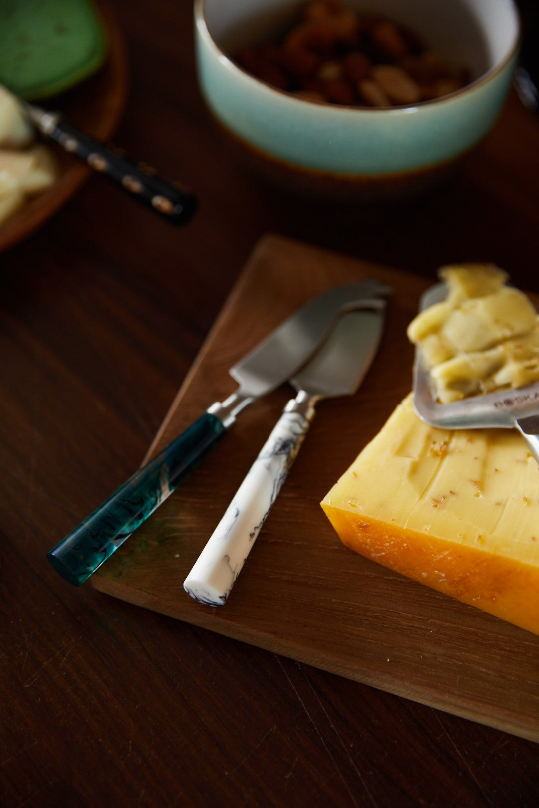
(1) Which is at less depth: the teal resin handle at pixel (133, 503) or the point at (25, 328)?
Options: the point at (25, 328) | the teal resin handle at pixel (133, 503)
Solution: the teal resin handle at pixel (133, 503)
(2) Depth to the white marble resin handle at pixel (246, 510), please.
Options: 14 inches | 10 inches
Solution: 14 inches
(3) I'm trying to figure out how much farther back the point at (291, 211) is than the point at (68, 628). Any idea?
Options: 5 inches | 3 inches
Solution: 5 inches
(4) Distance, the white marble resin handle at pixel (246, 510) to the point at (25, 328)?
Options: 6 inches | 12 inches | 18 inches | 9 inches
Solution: 6 inches
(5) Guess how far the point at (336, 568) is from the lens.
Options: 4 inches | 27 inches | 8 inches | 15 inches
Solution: 15 inches
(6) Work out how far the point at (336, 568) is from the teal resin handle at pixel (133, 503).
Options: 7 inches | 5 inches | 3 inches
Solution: 3 inches
